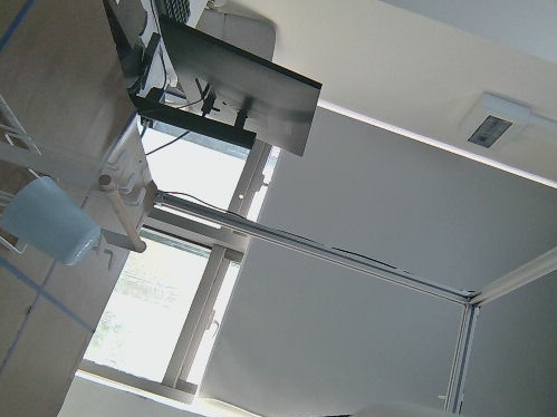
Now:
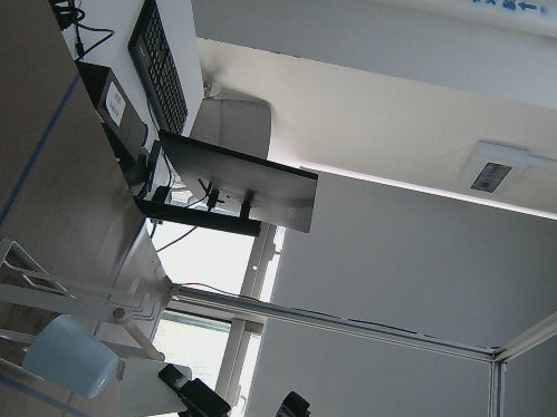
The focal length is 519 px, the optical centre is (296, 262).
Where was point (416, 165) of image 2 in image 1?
[417, 110]
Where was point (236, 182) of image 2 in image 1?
[235, 84]
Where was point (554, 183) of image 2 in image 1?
[550, 146]
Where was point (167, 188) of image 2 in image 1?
[162, 91]
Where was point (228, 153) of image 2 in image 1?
[230, 49]
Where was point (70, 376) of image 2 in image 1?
[49, 238]
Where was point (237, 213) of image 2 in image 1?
[232, 122]
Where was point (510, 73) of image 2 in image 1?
[526, 23]
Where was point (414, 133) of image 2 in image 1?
[420, 75]
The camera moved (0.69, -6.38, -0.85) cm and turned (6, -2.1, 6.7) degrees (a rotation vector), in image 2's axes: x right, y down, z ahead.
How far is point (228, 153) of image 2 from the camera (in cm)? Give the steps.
In image 1: (230, 49)
Lens distortion: small
Corrected for the turn = (230, 49) rotated by (-6, 2.1, -6.7) degrees = (231, 118)
Disparity in y = 118 - 153 = -35 px
Pixels from centre = 118 - 262 = -144 px
Depth = (focal length × move down - pixels from centre × move ahead) / disparity = (519 × (-6.38) - (-144) × (-0.85)) / (-35) = (-3311.22 - 122.4) / (-35) = -3433.62 / (-35) = 98.1 cm
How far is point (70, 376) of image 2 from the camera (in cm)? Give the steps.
In image 1: (49, 238)
Lens distortion: small
Corrected for the turn = (49, 238) rotated by (-6, 2.1, -6.7) degrees = (73, 320)
Disparity in y = 320 - 376 = -56 px
Pixels from centre = 320 - 262 = 58 px
Depth = (focal length × move down - pixels from centre × move ahead) / disparity = (519 × (-6.38) - 58 × (-0.85)) / (-56) = (-3311.22 - (-49.3)) / (-56) = -3261.92 / (-56) = 58.2 cm
